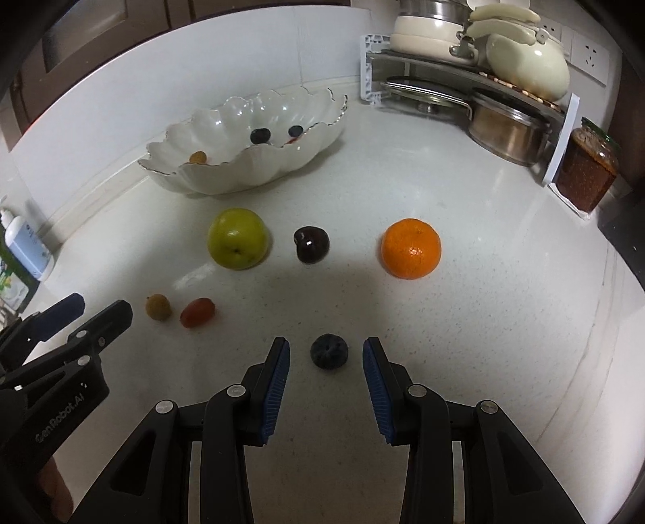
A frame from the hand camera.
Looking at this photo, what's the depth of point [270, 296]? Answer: I'd say 18.0 cm.
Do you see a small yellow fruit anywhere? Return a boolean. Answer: true
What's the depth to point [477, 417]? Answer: Roughly 5.9 cm.
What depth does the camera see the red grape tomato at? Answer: Close to 16.3 cm.
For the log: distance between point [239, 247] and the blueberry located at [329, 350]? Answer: About 9.6 cm, straight-line.
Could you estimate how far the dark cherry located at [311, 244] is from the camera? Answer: Its depth is about 18.1 cm.
